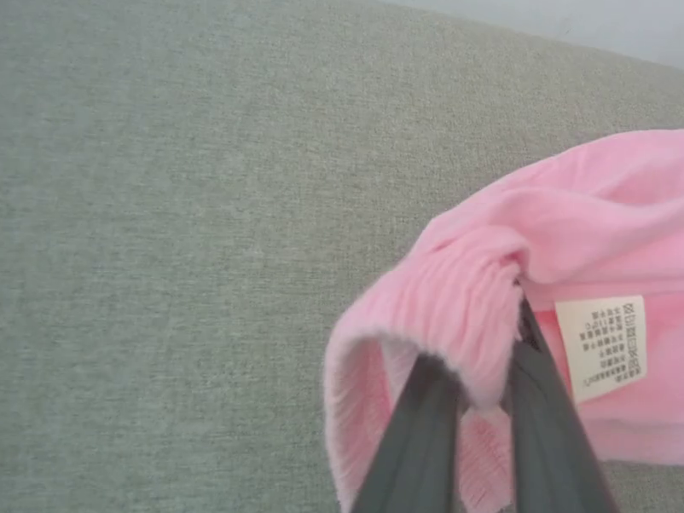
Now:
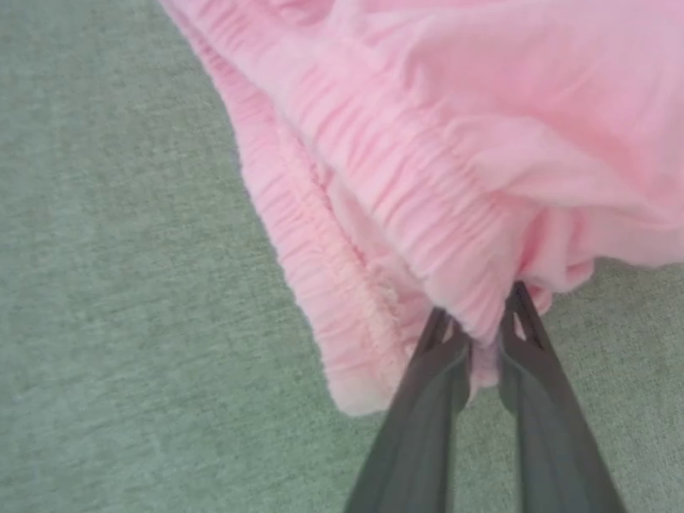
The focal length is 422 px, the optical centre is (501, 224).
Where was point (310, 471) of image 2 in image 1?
out of view
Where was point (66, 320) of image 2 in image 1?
[115, 496]
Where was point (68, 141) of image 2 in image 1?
[169, 344]
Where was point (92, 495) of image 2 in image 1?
out of view
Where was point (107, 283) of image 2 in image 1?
[160, 471]
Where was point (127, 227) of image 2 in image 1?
[191, 426]
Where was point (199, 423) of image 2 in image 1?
out of view
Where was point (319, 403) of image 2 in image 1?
out of view
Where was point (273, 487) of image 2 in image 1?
out of view
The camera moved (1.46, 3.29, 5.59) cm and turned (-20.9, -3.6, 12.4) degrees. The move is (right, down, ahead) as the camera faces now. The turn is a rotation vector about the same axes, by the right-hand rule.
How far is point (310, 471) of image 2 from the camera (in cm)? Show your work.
In image 1: out of view, so can't triangulate
Estimated depth ≈ 11.1 cm
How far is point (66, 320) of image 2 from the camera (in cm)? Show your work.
In image 1: (115, 496)
Lens distortion: too large to triangulate
Estimated depth ≈ 10.2 cm
